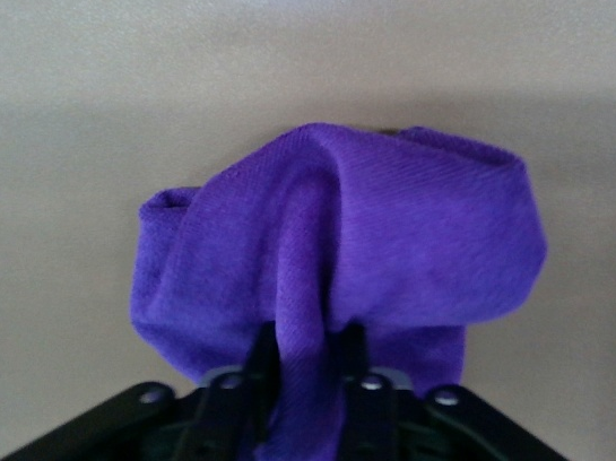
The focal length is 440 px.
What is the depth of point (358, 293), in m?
0.128
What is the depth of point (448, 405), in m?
0.106
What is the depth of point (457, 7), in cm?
13.8
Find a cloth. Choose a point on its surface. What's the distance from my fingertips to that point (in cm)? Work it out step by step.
Where the fingertips would meet: pixel (315, 350), depth ≈ 16.4 cm
Cloth: pixel (405, 234), depth ≈ 12.6 cm
Ahead = object depth - fingertip depth = 12.6 - 16.4 = -3.8 cm
Right of the fingertips ≈ 2.8 cm
Down from the fingertips ≈ -4.7 cm
Distance = √(ahead² + right² + down²) = √((-3.8)² + 2.8² + (-4.7)²) = 6.7 cm
